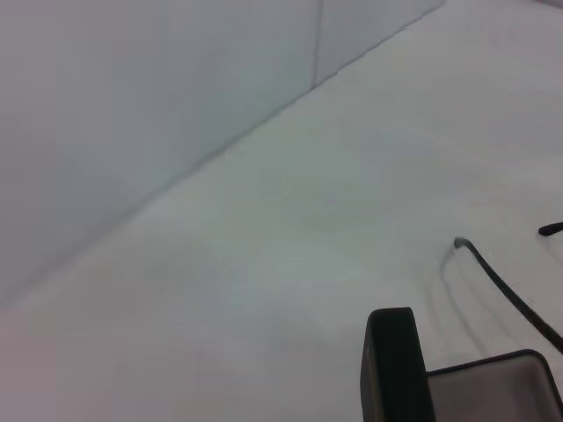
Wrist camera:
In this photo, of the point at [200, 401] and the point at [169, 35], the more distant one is the point at [169, 35].
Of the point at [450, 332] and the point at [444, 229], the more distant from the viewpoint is the point at [444, 229].
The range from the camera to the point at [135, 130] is 364 mm.
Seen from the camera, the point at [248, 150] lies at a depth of 474 mm.
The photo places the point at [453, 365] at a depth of 313 mm.
